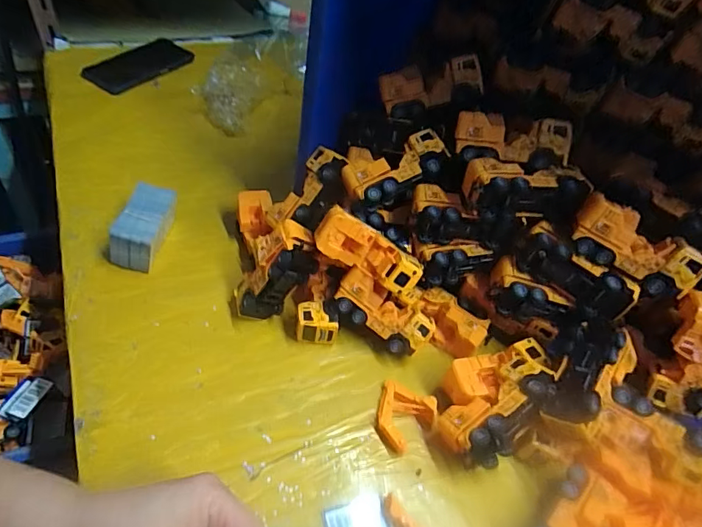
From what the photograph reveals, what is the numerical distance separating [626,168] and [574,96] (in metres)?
0.083

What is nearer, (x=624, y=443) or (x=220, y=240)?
(x=624, y=443)

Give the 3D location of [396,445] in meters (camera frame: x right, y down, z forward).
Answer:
(0.038, 0.154, 0.403)

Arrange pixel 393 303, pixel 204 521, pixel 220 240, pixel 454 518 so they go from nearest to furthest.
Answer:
pixel 204 521 → pixel 454 518 → pixel 393 303 → pixel 220 240

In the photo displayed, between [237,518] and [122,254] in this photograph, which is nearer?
[237,518]

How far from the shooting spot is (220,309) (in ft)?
1.508

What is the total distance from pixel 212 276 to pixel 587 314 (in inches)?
14.01

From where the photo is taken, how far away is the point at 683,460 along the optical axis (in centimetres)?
38.5

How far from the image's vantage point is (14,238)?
622mm

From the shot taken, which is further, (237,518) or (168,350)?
(168,350)

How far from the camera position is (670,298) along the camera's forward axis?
0.431 metres

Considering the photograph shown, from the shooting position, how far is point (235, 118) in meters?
0.635

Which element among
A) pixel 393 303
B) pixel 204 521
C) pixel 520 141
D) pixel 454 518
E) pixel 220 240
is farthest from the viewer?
pixel 220 240

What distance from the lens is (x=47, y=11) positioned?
0.624m

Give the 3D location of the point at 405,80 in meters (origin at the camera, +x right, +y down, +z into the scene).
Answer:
(0.051, -0.174, 0.453)

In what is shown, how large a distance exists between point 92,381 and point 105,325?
56mm

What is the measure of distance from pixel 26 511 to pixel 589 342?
411 millimetres

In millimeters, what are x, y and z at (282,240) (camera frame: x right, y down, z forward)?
(-61, -20, 411)

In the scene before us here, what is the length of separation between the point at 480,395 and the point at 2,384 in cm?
49.7

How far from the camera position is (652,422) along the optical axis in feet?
1.283

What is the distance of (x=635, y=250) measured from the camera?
1.301 feet

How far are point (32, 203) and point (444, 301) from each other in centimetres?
81.2

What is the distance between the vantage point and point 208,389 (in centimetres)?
40.9
